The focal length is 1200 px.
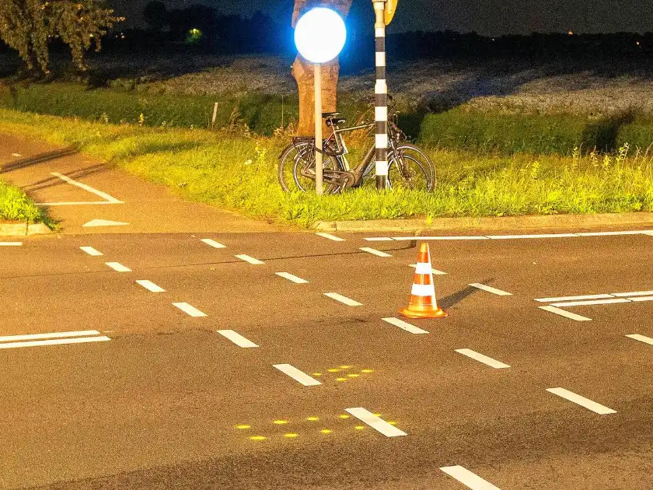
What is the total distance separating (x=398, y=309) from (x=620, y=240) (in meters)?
5.00

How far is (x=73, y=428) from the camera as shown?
6.27 meters

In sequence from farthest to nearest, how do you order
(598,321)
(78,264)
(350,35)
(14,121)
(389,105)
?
(350,35) → (14,121) → (389,105) → (78,264) → (598,321)

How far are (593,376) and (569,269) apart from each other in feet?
14.2

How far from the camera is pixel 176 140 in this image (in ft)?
85.4

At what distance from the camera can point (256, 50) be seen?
74187 millimetres

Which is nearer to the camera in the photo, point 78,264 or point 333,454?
point 333,454

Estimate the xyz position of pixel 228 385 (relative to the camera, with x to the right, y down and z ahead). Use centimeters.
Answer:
(-59, 84, 719)

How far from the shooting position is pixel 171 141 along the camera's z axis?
2561cm

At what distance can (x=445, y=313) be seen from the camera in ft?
30.9

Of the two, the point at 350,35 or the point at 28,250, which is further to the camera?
the point at 350,35

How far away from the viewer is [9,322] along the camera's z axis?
9000mm

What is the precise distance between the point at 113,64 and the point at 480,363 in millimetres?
59006

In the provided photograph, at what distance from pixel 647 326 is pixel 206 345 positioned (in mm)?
3341

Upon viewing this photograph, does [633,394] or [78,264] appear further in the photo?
[78,264]

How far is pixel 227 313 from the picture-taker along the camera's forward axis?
371 inches

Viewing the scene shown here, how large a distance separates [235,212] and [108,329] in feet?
23.5

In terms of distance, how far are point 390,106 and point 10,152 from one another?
11.5 metres

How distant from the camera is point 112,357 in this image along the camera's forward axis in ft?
26.0

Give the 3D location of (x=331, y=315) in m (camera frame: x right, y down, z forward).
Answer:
(0.04, 0.55, 9.33)

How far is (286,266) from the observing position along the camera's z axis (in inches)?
462

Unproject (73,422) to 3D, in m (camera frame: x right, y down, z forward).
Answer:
(-1.34, 0.94, 6.39)

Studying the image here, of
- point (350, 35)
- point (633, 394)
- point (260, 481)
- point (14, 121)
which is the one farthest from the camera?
point (350, 35)
